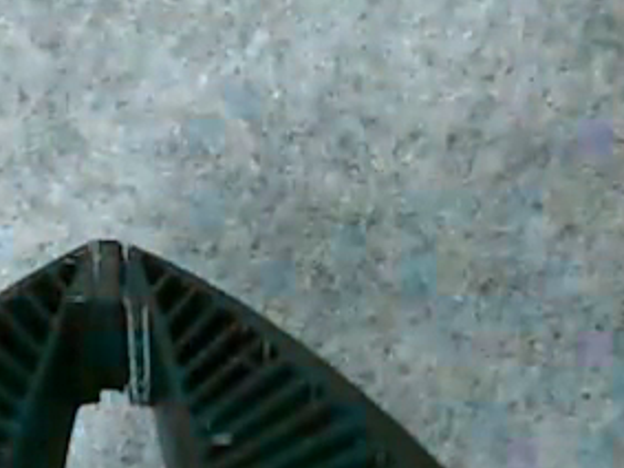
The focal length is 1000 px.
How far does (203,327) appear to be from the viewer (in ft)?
0.37

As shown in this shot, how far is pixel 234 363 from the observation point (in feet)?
0.35

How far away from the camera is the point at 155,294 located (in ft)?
0.39

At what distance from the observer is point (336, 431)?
0.322 feet

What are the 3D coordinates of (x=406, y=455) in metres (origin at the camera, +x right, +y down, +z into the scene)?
(0.008, 0.020, 0.096)

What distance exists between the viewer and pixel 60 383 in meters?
0.11

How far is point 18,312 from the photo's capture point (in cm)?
11.6

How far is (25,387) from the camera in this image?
4.09 inches

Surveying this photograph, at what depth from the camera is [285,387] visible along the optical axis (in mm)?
103

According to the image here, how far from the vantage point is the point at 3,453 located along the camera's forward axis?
0.09 m
